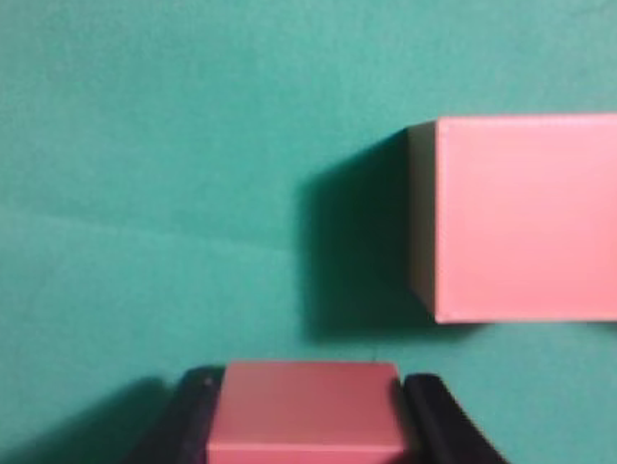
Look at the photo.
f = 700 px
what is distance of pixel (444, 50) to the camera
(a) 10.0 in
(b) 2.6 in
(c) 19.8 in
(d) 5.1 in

d

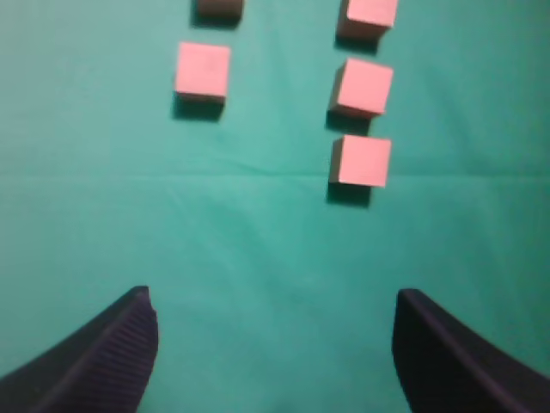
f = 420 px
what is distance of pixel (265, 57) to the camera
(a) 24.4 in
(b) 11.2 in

b

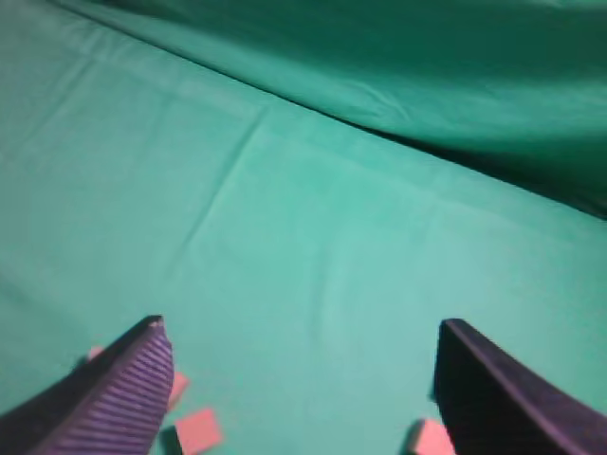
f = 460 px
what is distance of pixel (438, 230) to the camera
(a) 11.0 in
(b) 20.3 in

b

